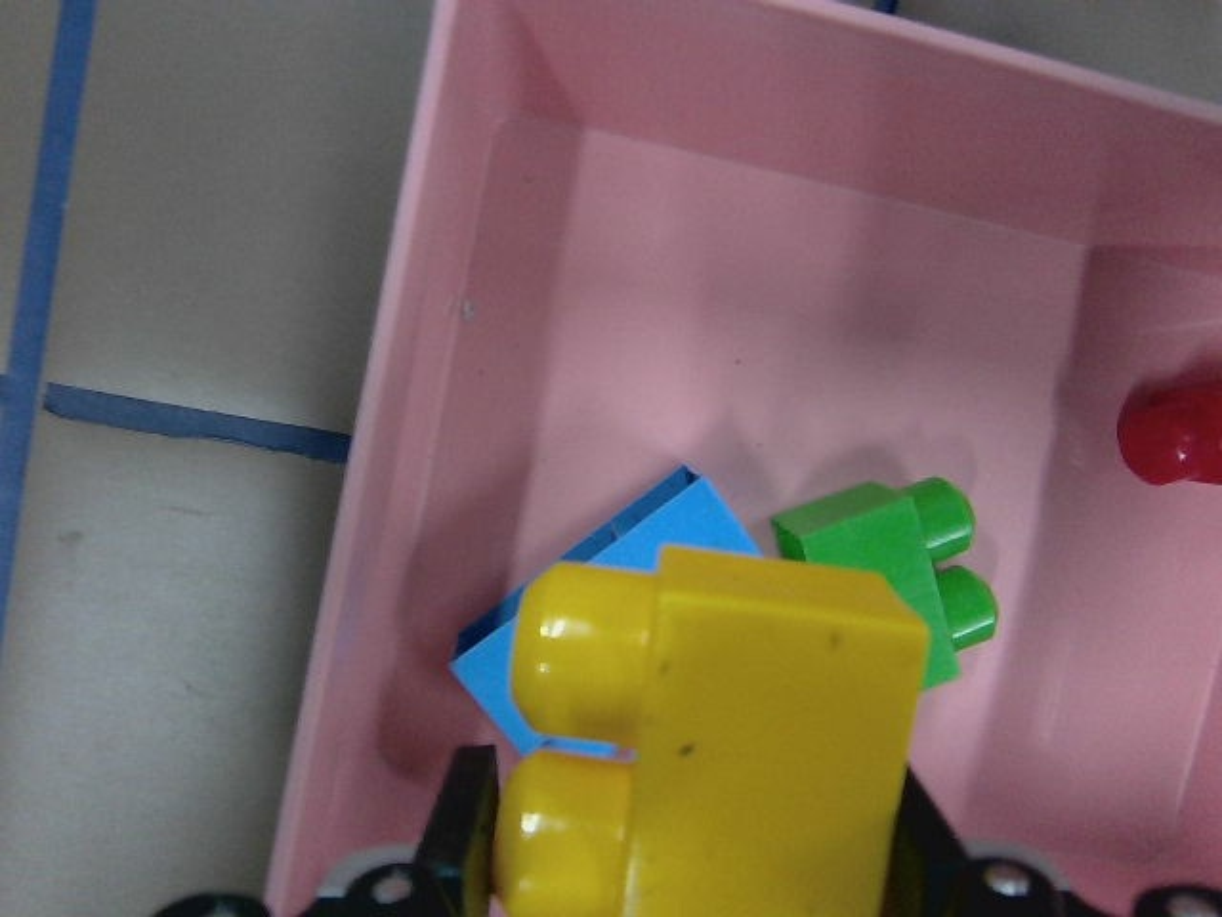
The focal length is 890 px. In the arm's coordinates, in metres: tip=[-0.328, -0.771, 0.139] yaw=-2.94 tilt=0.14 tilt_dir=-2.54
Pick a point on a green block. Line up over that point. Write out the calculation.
Green block: at (898, 554)
Where the gripper would land: (684, 779)
Error right in the picture ≈ 0.088 m
Error up in the picture ≈ 0.021 m
Picture right, in the arm's axes = (cos(yaw), sin(yaw)) = (cos(-2.94), sin(-2.94)) = (-0.980, -0.200)
Picture up, in the arm's axes = (-sin(yaw), cos(yaw)) = (0.200, -0.980)
Move = error right × picture right + error up × picture up = 0.088 × (-0.980, -0.200) + 0.021 × (0.200, -0.980) = (-0.082, -0.038) m
Goal = tip + move = (-0.328, -0.771) + (-0.082, -0.038) = (-0.410, -0.809) m
Distance to move = √((-0.082)² + (-0.038)²) = 0.090 m
Lined up before the move (within 0.02 m)? 0.090 ≥ 0.02, so no
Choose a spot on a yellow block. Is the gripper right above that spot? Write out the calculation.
Yellow block: at (718, 734)
Where the gripper would land: (684, 779)
Error right in the picture ≈ -0.003 m
Error up in the picture ≈ 0.022 m
Picture right, in the arm's axes = (cos(yaw), sin(yaw)) = (cos(-2.94), sin(-2.94)) = (-0.980, -0.200)
Picture up, in the arm's axes = (-sin(yaw), cos(yaw)) = (0.200, -0.980)
Move = error right × picture right + error up × picture up = -0.003 × (-0.980, -0.200) + 0.022 × (0.200, -0.980) = (0.007, -0.021) m
Goal = tip + move = (-0.328, -0.771) + (0.007, -0.021) = (-0.321, -0.792) m
Distance to move = √(0.007² + (-0.021)²) = 0.022 m
Lined up (within 0.02 m)? 0.022 ≥ 0.02, so no
